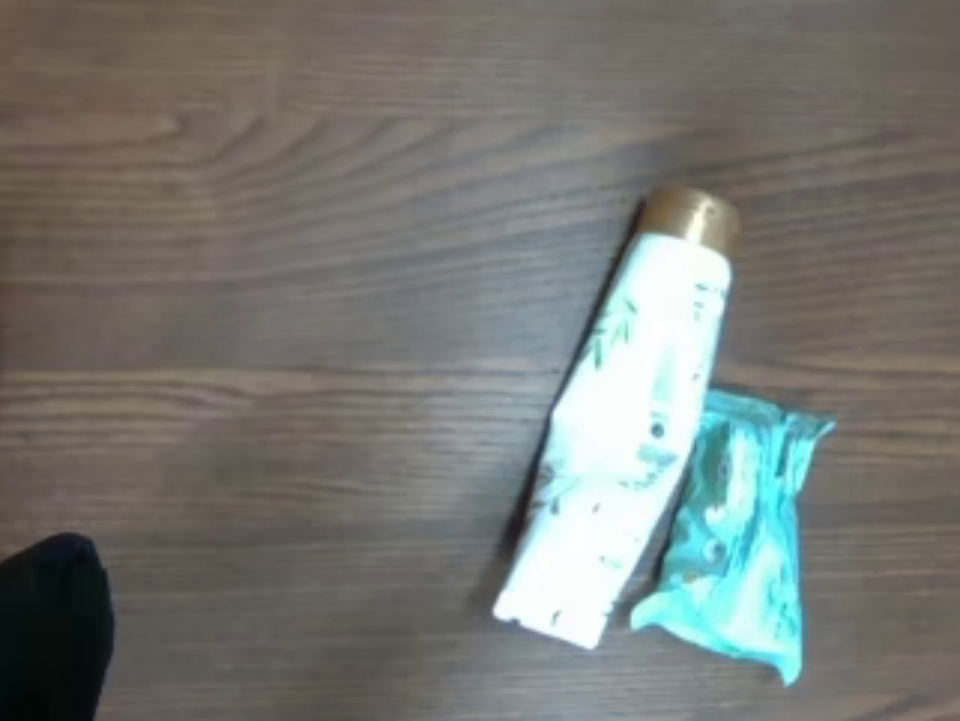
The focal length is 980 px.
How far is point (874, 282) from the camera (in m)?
0.503
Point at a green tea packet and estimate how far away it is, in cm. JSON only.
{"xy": [722, 602], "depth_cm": 42.5}
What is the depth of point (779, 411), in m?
0.471
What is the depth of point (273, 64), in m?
0.478
